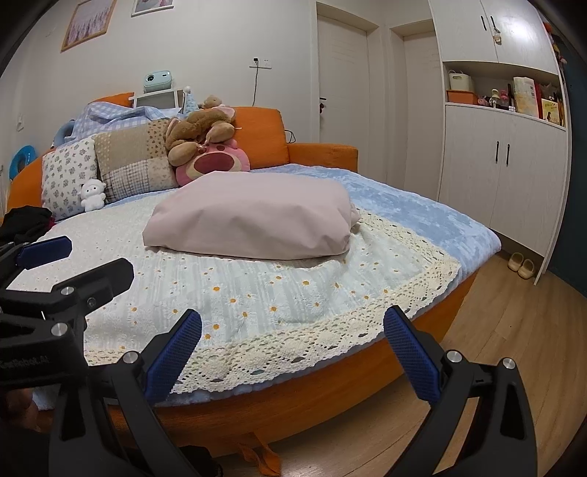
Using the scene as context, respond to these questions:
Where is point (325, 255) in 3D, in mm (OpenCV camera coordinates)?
(39, 14, 277)

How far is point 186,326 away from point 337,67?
2.224 m

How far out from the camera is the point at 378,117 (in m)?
1.878

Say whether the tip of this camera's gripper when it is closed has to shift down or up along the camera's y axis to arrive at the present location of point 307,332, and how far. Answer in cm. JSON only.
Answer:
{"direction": "down", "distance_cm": 3.8}

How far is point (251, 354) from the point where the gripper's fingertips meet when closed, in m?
0.064

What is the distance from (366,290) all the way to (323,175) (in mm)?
599

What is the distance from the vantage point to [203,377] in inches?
5.30

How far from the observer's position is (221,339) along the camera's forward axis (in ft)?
0.528

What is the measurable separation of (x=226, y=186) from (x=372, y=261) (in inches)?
9.78

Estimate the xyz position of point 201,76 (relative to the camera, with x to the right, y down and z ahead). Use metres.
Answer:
(-0.605, -1.091, 1.076)

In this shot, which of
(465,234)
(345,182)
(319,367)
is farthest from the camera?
(345,182)

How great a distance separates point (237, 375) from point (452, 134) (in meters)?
1.715

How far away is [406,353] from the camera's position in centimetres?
8.1

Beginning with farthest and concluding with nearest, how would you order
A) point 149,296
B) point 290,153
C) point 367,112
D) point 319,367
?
point 367,112 > point 290,153 > point 149,296 > point 319,367

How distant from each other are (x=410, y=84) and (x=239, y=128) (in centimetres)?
189.5

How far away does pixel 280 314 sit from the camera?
186mm

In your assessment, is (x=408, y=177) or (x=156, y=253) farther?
(x=408, y=177)

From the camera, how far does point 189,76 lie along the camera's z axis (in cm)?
103.9

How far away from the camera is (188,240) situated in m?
0.296

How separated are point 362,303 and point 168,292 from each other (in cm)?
21.0

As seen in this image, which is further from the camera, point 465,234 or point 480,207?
point 480,207

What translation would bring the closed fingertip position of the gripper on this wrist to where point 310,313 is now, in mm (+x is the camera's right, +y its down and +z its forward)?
(13, 25, 64)

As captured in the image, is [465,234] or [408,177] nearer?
[465,234]

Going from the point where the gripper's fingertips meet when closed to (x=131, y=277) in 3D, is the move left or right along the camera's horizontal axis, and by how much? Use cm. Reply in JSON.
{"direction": "left", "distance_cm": 9.4}

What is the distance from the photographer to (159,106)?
0.980 m

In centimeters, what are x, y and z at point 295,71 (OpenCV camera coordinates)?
(0.6, -131.3, 135.0)

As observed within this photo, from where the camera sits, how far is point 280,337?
0.171 m
